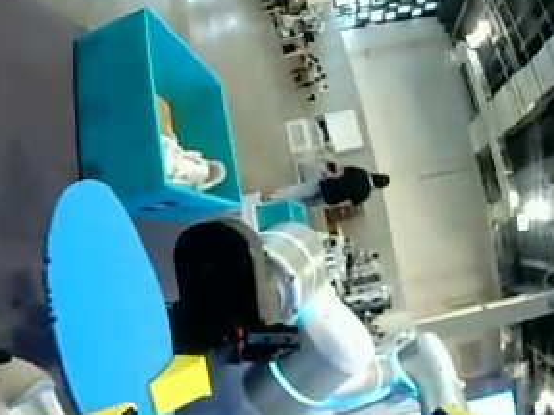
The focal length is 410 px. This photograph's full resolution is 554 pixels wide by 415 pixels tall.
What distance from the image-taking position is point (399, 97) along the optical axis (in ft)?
26.055

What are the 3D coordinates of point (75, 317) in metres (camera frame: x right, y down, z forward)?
(-0.093, 0.048, 0.165)

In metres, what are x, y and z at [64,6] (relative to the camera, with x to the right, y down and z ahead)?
(-1.096, -1.075, 1.719)

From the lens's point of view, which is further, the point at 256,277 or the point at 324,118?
the point at 324,118

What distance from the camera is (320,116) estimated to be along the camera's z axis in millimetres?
7822

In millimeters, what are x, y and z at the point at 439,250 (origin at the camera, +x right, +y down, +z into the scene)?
(3211, 805, 7561)

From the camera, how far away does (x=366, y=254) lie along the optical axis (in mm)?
7046

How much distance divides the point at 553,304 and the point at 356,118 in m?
5.113

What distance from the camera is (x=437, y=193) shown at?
301.20 inches

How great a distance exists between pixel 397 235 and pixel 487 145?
2.707m

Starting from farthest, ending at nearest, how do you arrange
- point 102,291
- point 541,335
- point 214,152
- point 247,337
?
point 541,335, point 214,152, point 247,337, point 102,291

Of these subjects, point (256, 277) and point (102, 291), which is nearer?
point (102, 291)

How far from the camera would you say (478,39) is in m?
7.472

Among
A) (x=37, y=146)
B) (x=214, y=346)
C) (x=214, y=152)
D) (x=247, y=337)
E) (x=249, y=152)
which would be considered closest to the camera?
(x=214, y=346)

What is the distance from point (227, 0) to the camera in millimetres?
5017

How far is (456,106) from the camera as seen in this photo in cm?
771.0

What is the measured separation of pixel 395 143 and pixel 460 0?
3795 millimetres

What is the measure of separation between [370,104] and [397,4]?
2.462m

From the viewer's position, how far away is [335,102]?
309.02 inches

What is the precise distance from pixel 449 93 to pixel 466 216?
2.604 metres

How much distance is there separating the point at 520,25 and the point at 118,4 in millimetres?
6775

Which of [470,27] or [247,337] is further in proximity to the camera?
[470,27]

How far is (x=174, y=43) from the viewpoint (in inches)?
26.49
